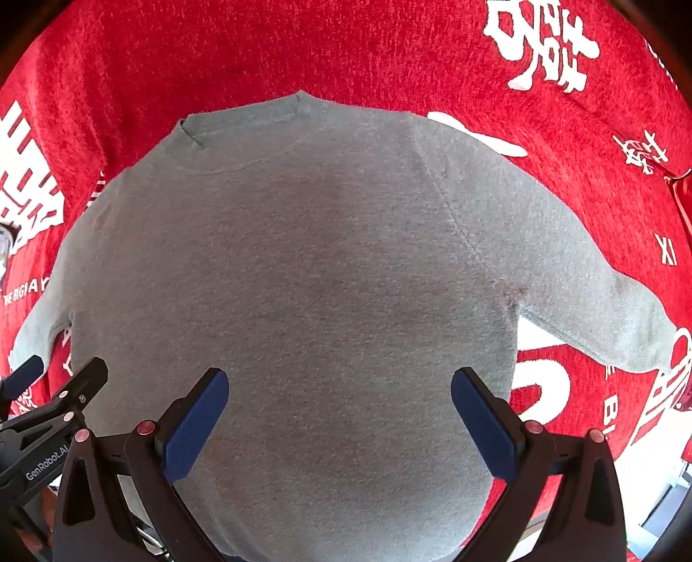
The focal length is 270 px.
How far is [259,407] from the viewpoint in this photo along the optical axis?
0.457 feet

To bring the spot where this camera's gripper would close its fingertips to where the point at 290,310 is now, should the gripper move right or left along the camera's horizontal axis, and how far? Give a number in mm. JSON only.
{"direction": "left", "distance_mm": 31}

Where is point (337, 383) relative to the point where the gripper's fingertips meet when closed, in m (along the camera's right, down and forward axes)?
(-0.003, 0.014, 0.014)

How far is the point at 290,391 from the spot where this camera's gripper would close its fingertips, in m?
0.037

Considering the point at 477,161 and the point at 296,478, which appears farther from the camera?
the point at 477,161

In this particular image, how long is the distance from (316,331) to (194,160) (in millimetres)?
186

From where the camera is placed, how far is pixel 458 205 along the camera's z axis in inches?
6.59

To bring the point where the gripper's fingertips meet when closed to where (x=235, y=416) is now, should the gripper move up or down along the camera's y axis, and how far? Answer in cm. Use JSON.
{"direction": "down", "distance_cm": 3.7}

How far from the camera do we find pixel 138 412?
143 millimetres

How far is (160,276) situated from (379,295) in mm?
155

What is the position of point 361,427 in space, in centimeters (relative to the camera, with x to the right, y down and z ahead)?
(1.1, 7.4, 13.4)

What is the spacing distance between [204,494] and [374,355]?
0.498ft

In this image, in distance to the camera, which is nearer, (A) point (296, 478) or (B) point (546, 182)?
(A) point (296, 478)

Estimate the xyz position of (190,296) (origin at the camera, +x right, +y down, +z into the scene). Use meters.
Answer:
(-0.101, 0.002, 0.159)

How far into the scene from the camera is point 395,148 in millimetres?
182

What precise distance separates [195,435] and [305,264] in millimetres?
116

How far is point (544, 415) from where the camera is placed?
0.452 ft

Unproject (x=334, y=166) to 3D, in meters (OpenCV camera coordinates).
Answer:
(-0.005, -0.094, 0.180)

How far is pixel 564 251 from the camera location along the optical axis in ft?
0.503

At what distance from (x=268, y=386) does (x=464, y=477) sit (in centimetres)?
13.3

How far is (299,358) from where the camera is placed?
0.486 ft

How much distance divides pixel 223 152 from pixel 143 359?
0.179 meters

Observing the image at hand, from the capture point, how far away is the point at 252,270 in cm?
16.2

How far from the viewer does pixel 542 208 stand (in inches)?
6.32

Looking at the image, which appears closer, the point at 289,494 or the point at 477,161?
the point at 289,494
